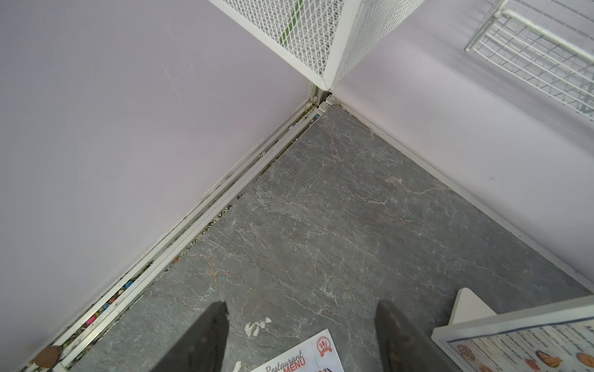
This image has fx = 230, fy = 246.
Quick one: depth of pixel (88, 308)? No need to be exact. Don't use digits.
three hundred thirty-seven millimetres
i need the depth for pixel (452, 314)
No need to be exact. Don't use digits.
three hundred sixty-three millimetres
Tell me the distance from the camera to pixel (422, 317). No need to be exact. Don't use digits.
three hundred sixty-nine millimetres
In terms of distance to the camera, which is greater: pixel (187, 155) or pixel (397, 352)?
pixel (187, 155)
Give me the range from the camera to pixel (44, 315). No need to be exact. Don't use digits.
two hundred ninety-three millimetres
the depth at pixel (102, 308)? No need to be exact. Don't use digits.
three hundred thirty-seven millimetres
